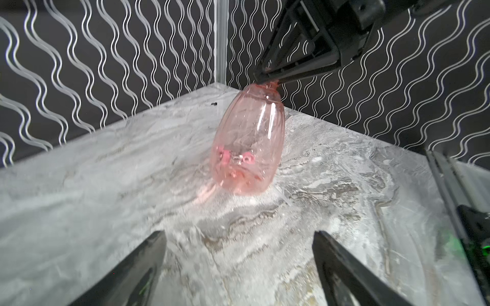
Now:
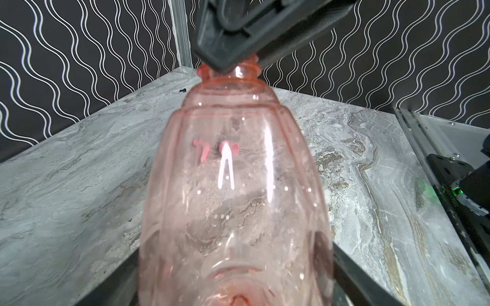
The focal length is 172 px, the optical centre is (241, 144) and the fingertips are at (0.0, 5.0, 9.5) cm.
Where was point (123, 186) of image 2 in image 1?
[153, 177]
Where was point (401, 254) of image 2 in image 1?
[409, 300]
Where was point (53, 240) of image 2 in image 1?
[95, 210]
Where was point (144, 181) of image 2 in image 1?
[170, 176]
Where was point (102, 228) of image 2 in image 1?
[132, 208]
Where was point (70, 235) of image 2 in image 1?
[107, 208]
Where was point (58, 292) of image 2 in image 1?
[93, 252]
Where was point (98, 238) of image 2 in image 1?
[127, 216]
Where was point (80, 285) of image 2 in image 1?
[109, 251]
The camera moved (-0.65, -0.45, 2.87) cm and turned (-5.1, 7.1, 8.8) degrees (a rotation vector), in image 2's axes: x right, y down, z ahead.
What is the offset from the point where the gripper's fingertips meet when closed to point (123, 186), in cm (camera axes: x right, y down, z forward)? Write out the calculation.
Match in image 1: (153, 177)
Lens distortion: small
Corrected for the turn = (153, 177) rotated by (5.1, -7.1, -8.8) degrees = (132, 179)
Parallax in x = 132 − 123 = 9 px, too small to triangulate
Depth ≈ 26.4 cm
Right of the camera ≈ -18.1 cm
Down from the camera ≈ 6.0 cm
Offset = (right, down, depth) − fingertips = (-18.1, 6.0, 26.4) − (0.0, 5.0, 9.5) = (-18.1, 1.0, 16.9) cm
Between the fingers? no
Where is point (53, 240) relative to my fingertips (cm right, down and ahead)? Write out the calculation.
Match in image 1: (95, 210)
Lens distortion: small, but non-square pixels can throw off triangulation
Depth ≈ 20.6 cm
Right of the camera ≈ -22.5 cm
Down from the camera ≈ 10.8 cm
Offset = (right, down, depth) − fingertips = (-22.5, 10.8, 20.6) − (0.0, 5.0, 9.5) = (-22.5, 5.8, 11.1) cm
Between the fingers? no
